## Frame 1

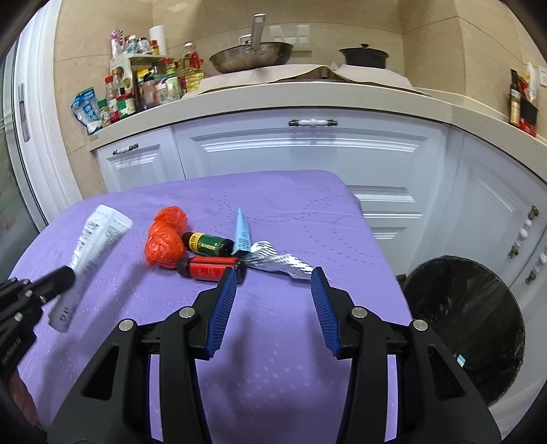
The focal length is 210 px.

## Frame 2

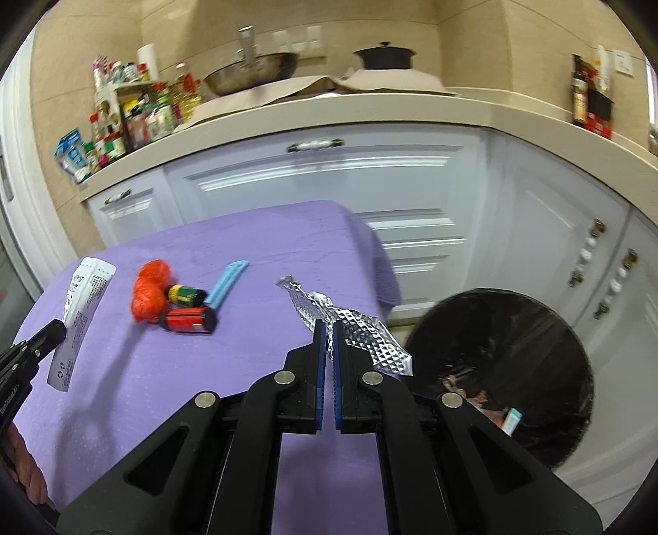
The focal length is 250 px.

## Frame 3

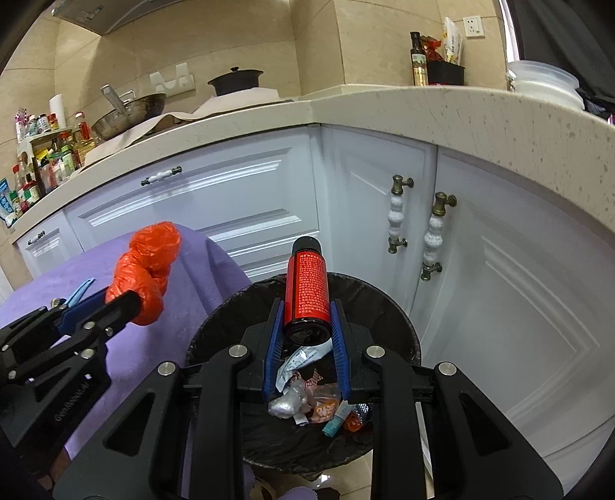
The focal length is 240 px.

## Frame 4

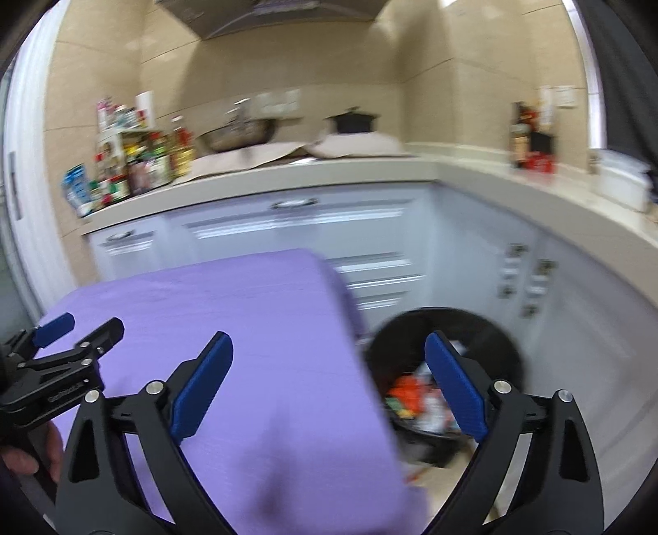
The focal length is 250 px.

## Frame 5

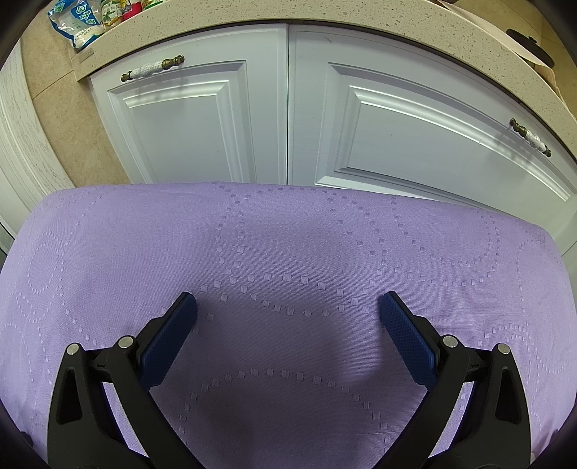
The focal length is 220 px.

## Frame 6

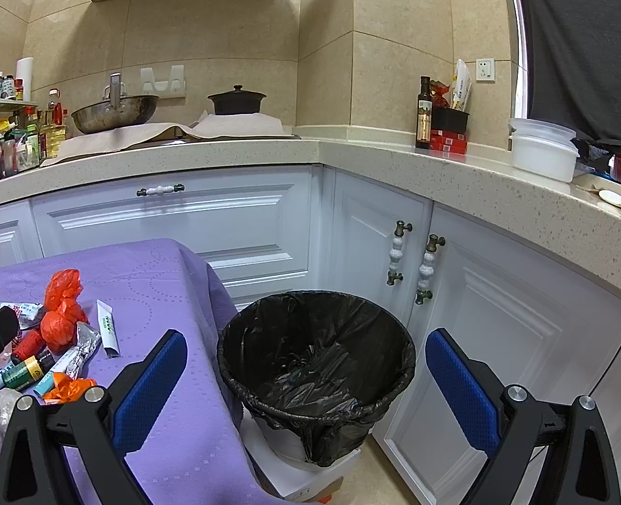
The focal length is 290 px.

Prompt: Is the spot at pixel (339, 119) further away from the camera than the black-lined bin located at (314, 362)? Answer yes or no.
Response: yes

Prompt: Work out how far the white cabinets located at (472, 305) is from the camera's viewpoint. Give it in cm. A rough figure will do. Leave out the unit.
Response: 36

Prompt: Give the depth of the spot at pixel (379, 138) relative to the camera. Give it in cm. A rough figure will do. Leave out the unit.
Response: 84

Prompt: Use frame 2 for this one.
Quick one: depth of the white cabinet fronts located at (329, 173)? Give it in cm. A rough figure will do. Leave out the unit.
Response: 53

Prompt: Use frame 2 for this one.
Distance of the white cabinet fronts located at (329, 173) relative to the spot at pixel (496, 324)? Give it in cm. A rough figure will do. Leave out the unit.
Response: 44

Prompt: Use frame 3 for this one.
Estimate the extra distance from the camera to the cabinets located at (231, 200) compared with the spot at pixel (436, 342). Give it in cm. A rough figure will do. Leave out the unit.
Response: 28

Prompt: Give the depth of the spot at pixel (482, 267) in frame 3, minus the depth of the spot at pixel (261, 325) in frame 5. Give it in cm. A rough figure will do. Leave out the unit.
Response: 10

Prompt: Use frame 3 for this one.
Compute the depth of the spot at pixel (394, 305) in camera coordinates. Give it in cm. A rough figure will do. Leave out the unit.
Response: 27

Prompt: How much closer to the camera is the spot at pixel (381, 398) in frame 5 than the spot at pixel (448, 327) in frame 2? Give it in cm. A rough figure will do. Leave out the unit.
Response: 25

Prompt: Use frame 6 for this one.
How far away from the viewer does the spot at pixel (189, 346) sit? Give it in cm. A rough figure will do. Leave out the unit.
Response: 27

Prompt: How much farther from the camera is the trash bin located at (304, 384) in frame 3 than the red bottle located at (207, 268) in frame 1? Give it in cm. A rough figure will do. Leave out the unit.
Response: 13

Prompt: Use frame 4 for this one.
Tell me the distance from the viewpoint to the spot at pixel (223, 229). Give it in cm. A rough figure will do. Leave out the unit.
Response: 68

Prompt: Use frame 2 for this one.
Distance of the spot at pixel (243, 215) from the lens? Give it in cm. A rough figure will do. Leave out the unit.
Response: 41

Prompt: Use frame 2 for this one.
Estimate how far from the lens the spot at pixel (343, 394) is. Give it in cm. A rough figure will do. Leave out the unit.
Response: 7

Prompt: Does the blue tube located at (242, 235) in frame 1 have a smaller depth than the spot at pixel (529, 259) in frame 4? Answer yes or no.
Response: yes

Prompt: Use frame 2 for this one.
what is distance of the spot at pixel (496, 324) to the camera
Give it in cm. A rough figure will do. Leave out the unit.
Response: 32

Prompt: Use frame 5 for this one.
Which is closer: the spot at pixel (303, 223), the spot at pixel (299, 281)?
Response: spot at pixel (299, 281)

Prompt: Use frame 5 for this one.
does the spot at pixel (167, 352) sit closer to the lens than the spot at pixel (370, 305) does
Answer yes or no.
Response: yes

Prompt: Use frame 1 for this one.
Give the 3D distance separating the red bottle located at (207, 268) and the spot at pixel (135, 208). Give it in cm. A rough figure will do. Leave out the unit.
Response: 26

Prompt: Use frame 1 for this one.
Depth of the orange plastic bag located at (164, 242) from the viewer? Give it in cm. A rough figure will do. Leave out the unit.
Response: 19

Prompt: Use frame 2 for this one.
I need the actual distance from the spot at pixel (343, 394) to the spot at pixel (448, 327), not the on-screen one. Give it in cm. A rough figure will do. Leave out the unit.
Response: 30

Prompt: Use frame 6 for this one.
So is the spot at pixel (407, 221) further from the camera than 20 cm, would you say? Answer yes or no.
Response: yes

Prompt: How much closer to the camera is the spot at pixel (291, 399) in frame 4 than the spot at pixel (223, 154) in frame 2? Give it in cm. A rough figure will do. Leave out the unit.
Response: 27

